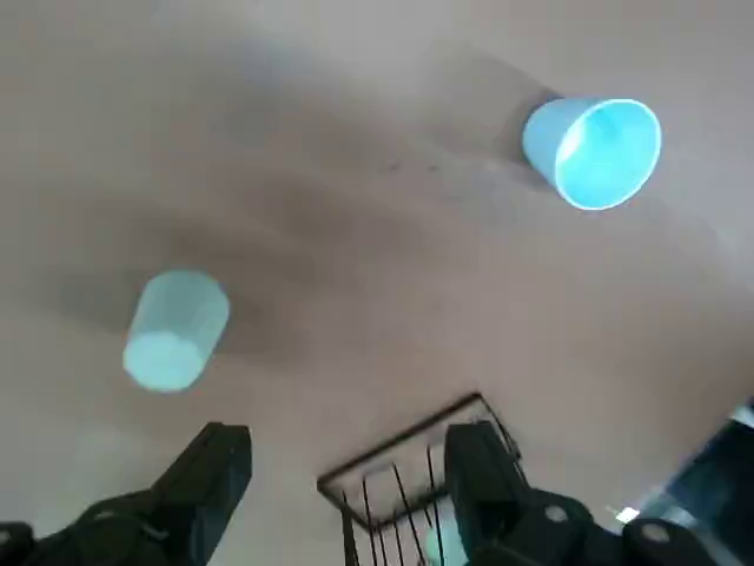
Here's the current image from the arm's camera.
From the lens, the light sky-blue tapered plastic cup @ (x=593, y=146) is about 36.8 centimetres away.
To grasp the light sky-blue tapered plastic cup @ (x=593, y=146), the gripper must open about 9.4 centimetres.
